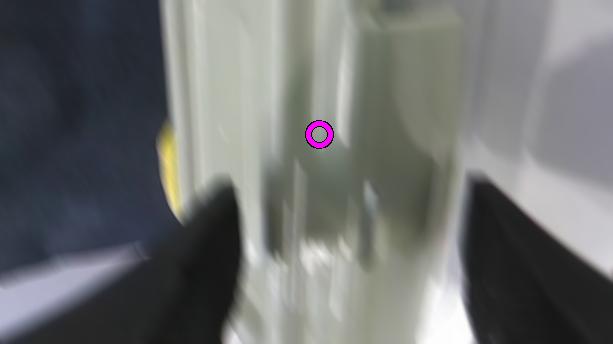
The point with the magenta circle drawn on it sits 2.8cm from the gripper's fingertips.
